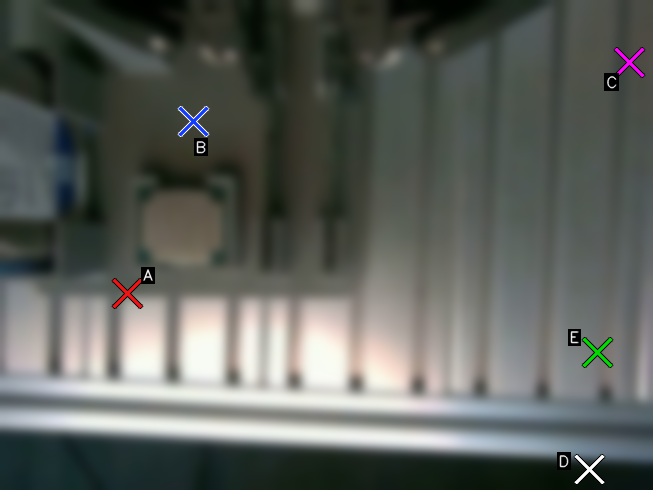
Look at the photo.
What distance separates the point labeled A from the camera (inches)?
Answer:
10.1 inches
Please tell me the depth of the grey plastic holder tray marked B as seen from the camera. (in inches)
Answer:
9.8 inches
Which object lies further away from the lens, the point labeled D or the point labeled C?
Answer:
the point labeled D
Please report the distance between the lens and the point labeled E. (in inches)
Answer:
9.9 inches
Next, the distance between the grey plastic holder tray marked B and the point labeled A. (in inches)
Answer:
4.6 inches
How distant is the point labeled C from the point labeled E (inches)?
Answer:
7.2 inches
